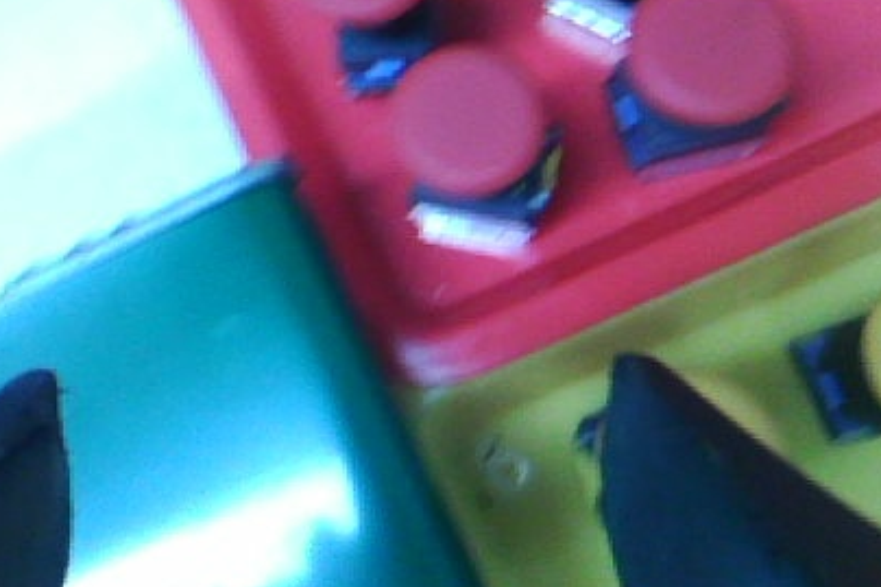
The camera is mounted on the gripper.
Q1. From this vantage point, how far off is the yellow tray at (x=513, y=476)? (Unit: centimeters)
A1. 30.6 cm

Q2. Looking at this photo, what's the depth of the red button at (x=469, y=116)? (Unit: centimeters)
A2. 25.5 cm

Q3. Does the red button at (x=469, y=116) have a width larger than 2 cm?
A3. yes

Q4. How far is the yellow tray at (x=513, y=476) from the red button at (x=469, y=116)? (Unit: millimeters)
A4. 115 mm

